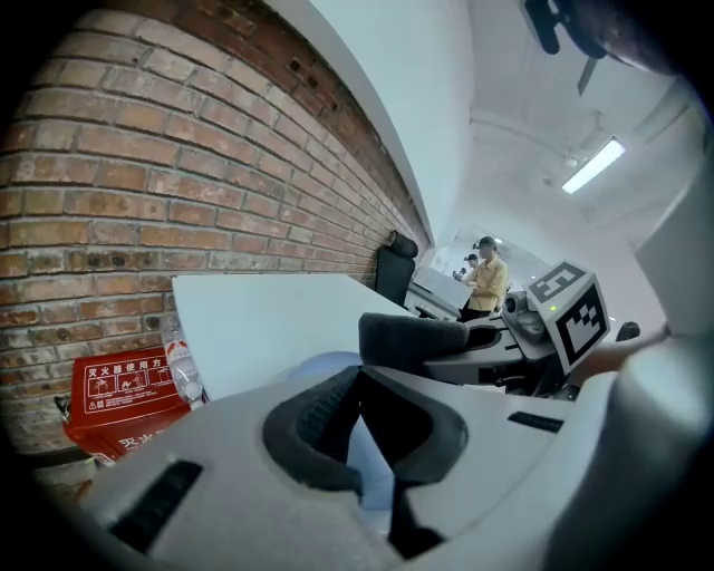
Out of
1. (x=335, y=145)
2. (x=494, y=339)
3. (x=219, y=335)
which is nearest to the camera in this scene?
(x=494, y=339)

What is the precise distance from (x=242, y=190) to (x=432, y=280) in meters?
1.834

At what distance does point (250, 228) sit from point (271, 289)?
19.6 centimetres

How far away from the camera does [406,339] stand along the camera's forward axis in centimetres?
17.7

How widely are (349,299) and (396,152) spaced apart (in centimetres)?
71.9

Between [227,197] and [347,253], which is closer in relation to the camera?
[227,197]

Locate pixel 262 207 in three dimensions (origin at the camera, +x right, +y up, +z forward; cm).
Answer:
(-27.9, 22.6, 43.4)

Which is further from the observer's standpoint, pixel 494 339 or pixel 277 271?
pixel 277 271

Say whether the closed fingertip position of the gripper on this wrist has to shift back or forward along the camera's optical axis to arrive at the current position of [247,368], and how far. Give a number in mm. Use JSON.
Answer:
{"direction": "forward", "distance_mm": 114}

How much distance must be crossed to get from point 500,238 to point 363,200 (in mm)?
3124

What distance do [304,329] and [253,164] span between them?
453mm

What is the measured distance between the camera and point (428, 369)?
6.39 inches

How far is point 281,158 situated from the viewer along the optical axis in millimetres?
398

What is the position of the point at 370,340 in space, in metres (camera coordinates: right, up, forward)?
(0.016, -0.067, 0.194)

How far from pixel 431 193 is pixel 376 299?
3.416 ft

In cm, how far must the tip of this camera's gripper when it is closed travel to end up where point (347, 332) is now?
37.1

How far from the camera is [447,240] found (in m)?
3.097

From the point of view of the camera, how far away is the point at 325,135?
456 millimetres

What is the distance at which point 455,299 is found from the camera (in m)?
1.619

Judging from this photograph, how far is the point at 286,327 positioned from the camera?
367 millimetres

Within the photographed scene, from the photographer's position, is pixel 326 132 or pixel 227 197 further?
pixel 326 132

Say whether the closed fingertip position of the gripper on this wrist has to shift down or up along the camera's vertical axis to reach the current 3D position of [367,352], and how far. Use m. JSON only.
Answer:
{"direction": "down", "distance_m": 0.030}

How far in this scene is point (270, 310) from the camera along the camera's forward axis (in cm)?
39.4

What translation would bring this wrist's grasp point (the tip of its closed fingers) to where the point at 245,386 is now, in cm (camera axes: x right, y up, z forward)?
(-17.0, -9.6, 8.7)

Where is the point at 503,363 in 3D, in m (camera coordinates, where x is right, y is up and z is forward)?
(0.129, -0.070, 0.113)

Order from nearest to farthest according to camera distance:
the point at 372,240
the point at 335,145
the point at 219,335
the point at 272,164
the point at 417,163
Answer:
the point at 219,335
the point at 272,164
the point at 335,145
the point at 417,163
the point at 372,240

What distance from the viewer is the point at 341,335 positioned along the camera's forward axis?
0.446 m
